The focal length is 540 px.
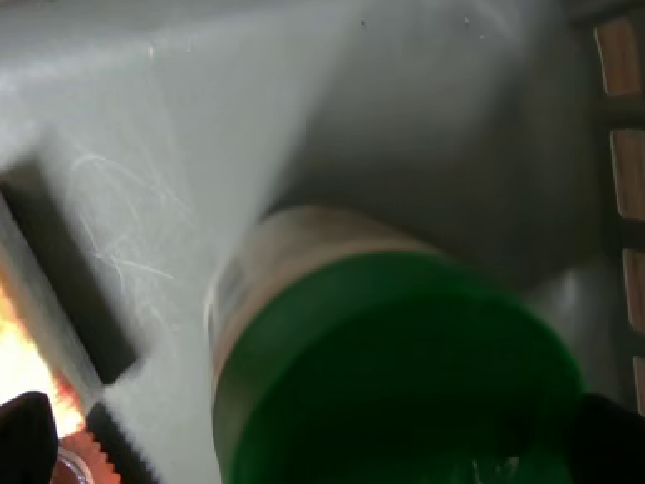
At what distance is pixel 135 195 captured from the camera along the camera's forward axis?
6.31 inches

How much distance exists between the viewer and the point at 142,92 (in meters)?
0.15

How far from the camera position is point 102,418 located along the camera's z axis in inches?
6.82

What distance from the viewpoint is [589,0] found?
5.63 inches

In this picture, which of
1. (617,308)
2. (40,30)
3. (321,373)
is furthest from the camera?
(617,308)

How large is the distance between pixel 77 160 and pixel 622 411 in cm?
14.8

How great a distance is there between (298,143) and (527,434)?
4.05 inches

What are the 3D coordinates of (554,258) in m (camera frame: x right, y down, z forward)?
(0.074, 0.005, 0.174)

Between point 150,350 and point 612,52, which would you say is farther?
point 150,350

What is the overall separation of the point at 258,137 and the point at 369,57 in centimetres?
4.0

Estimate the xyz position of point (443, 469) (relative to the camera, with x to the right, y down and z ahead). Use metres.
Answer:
(0.019, 0.037, 0.088)

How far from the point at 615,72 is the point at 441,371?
109 millimetres

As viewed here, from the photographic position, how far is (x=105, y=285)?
165 mm

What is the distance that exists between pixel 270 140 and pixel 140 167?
39 millimetres

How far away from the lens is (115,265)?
16.4 cm

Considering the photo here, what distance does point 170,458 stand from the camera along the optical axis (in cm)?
17.8

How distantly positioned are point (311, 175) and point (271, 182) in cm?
1.2

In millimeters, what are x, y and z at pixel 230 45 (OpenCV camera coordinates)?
(-27, -57, 154)

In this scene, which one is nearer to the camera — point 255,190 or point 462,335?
point 462,335

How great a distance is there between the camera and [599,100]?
155 mm

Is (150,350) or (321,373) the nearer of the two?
(321,373)

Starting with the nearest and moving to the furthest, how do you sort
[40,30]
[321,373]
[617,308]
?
1. [321,373]
2. [40,30]
3. [617,308]

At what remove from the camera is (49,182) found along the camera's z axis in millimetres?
157
